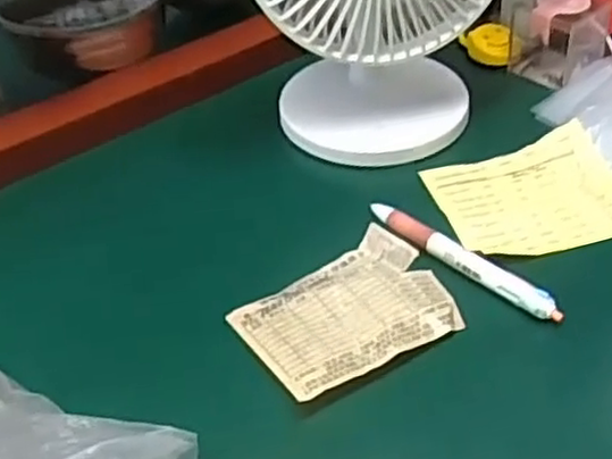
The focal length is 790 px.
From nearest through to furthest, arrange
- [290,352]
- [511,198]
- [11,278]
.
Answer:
[290,352] < [511,198] < [11,278]

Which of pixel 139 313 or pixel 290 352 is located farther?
pixel 139 313

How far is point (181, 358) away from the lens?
0.65 meters

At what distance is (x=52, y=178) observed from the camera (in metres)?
0.59

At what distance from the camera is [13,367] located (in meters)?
0.59

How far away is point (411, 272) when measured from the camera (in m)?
0.45

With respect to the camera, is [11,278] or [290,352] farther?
[11,278]

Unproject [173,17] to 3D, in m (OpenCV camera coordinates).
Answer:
(-0.108, -0.176, 0.718)

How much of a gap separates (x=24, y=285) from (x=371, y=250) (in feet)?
0.88

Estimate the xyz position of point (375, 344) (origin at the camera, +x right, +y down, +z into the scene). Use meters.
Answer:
(0.036, 0.060, 0.409)

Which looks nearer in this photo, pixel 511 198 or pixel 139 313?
pixel 511 198

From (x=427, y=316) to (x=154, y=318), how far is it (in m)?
0.28

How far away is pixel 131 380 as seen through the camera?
63.4 centimetres

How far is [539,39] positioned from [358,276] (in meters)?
0.26

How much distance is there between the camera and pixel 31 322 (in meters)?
0.60

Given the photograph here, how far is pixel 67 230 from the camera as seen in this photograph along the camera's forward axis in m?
0.60

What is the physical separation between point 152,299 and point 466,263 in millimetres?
283

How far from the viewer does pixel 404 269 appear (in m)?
0.45

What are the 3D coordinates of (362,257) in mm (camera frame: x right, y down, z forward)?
(34, 17, 467)

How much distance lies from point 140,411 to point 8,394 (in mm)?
239

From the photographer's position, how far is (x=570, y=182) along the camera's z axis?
513mm

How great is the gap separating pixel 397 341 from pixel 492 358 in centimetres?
6.4

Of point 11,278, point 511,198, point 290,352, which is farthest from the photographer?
point 11,278
